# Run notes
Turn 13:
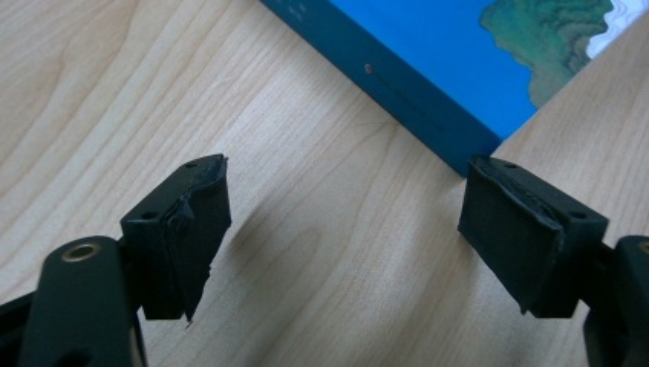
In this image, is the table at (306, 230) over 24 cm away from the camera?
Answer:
no
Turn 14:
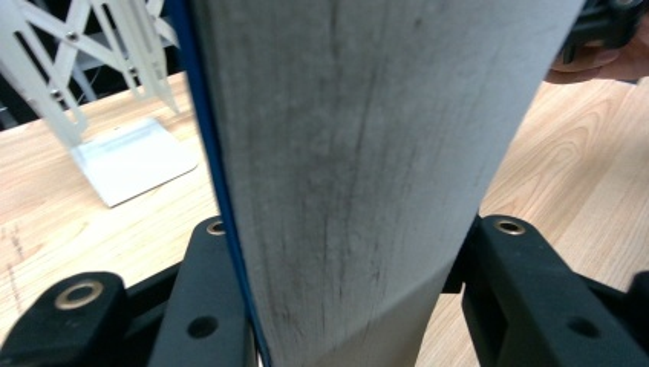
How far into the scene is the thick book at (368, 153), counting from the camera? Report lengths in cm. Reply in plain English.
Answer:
That's 4.8 cm.
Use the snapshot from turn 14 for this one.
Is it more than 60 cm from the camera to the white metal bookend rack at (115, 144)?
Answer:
no
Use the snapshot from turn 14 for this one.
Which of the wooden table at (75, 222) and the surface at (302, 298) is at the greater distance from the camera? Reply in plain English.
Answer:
My answer is the wooden table at (75, 222).
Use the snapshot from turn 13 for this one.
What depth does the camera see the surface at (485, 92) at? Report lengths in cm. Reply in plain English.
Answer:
Estimated at 8.8 cm.
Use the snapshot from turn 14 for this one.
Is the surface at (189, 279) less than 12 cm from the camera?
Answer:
yes
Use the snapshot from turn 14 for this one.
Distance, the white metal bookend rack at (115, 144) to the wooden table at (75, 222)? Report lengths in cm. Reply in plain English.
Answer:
That's roughly 11.5 cm.
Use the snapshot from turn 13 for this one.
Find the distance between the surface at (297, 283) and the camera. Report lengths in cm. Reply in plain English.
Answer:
Looks like 10.1 cm.
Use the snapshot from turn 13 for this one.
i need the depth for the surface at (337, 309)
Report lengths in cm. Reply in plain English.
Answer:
I'd say 9.8 cm.
